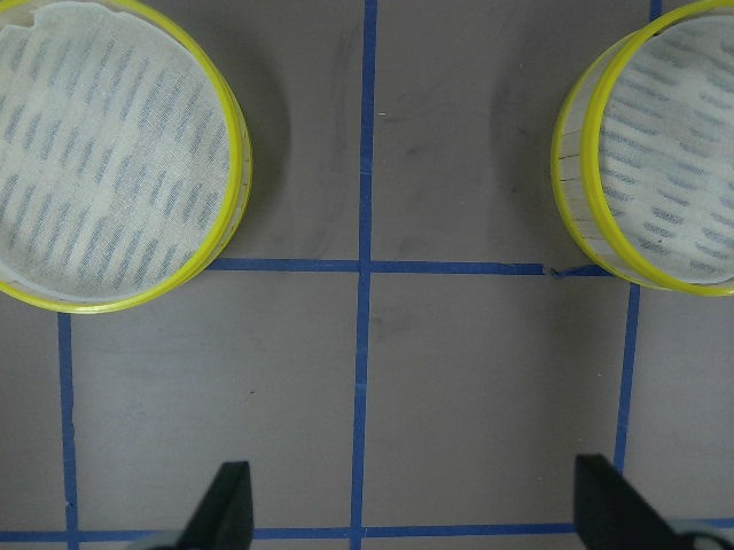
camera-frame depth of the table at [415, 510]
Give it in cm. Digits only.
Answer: 47.0
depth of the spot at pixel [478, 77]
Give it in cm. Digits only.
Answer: 42.9
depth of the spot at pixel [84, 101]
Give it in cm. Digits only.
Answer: 38.2
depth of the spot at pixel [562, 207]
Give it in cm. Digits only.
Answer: 43.8
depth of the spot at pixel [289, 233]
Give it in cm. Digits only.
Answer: 43.4
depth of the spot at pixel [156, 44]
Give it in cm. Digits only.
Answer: 37.4
